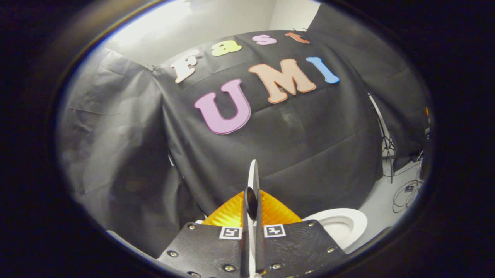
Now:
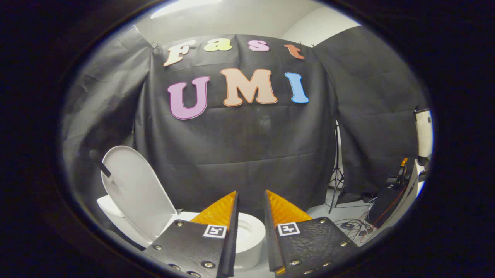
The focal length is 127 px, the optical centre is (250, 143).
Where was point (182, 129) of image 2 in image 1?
[231, 144]
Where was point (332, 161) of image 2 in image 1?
[379, 131]
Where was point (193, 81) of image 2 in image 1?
[222, 88]
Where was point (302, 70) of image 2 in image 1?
[316, 52]
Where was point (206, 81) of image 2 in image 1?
[238, 84]
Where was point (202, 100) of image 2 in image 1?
[242, 105]
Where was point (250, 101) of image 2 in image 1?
[293, 92]
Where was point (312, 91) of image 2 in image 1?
[336, 69]
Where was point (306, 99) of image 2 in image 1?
[337, 78]
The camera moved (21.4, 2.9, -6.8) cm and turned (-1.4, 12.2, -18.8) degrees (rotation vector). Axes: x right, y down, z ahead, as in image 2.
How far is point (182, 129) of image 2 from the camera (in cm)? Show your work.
Match in image 1: (231, 144)
Lens distortion: too large to triangulate
Estimated depth ~ 72.2 cm
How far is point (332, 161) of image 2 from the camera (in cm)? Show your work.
Match in image 1: (379, 131)
Lens distortion: too large to triangulate
Estimated depth ~ 92.7 cm
